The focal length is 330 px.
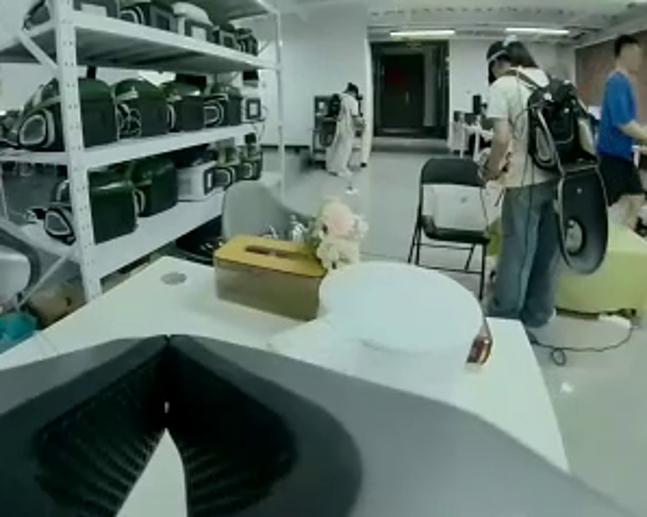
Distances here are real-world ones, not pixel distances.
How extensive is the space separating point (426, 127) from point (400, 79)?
0.964 meters

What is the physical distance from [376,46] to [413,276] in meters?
6.405

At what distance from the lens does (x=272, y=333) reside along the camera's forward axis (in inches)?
23.64

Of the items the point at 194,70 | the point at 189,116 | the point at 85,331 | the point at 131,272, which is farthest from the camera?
the point at 194,70

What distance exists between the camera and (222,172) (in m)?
1.823

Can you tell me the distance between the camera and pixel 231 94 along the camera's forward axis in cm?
169.6

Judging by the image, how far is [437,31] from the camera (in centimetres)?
511.8

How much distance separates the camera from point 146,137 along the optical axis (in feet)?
3.727

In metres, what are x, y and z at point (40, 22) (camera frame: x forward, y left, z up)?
(0.643, 0.911, 0.808)

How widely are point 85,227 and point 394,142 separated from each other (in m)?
6.154

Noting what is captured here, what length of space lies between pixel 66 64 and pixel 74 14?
158 millimetres

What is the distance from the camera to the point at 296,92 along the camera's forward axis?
553.0 cm

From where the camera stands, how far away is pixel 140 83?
1.060 m

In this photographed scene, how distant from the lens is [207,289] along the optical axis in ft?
2.272

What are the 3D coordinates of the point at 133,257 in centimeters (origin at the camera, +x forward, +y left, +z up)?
(103.8, 65.0, -2.1)

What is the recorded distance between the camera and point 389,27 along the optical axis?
5158mm

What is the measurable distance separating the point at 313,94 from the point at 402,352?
236.70 inches

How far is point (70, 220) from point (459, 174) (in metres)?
2.338

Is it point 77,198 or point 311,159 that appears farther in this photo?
point 311,159

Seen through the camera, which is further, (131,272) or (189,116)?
(189,116)

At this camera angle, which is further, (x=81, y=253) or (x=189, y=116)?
(x=189, y=116)

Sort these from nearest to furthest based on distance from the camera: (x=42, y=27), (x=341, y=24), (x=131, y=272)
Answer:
(x=42, y=27) → (x=131, y=272) → (x=341, y=24)

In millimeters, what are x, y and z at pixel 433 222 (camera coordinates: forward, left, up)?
(2256, -703, 208)
